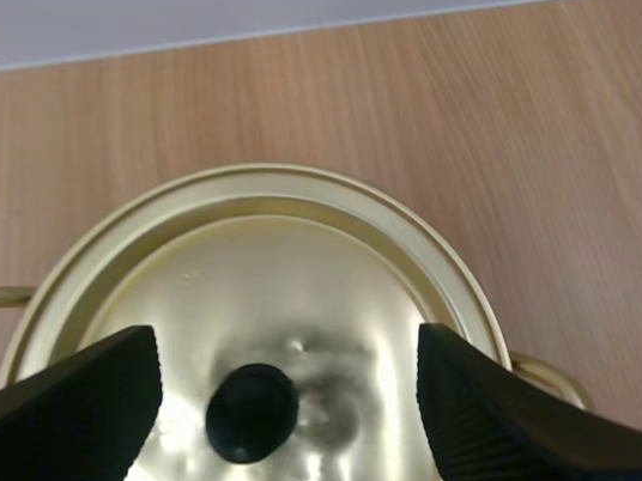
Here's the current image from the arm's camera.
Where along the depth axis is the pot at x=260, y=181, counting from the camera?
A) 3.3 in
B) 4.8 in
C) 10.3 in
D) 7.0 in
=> D
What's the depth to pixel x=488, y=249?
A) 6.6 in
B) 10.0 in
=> B
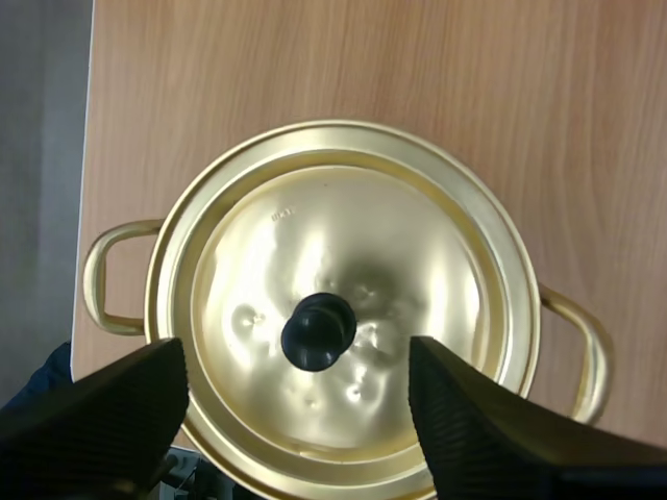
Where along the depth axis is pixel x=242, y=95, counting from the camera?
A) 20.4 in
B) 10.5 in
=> B
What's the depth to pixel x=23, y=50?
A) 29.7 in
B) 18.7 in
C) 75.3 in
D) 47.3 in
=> D
